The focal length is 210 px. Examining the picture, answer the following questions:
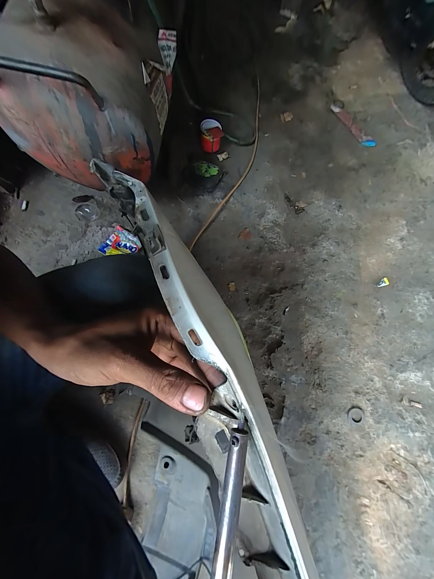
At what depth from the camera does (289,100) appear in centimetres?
90.8

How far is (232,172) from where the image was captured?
0.764m

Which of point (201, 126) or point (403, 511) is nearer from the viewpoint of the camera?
point (403, 511)

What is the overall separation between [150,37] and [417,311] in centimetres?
99.7

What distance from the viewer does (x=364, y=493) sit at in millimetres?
534

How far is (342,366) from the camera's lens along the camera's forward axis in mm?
629

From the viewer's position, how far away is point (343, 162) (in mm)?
840

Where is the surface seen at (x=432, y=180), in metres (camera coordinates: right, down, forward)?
(0.865, -0.438, 0.857)

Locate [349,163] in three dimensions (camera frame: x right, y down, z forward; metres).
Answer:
(0.520, -0.494, 0.840)

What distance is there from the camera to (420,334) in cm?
66.2

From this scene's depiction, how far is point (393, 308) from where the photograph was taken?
2.243ft

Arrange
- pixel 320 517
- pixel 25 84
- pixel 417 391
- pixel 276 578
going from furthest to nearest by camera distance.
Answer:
1. pixel 417 391
2. pixel 320 517
3. pixel 25 84
4. pixel 276 578

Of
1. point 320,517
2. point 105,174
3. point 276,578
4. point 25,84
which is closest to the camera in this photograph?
point 276,578

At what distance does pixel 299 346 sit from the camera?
62.4 centimetres

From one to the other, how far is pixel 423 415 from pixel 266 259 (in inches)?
24.55

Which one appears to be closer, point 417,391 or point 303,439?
point 303,439

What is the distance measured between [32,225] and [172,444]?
741 mm

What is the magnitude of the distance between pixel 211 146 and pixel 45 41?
20.68 inches

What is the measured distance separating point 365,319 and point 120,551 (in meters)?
0.746

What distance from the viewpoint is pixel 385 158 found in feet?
2.781

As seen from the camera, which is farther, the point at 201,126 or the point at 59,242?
the point at 201,126

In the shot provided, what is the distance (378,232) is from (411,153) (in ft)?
1.394

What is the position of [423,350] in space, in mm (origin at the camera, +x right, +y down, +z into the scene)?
(625, 186, 647)
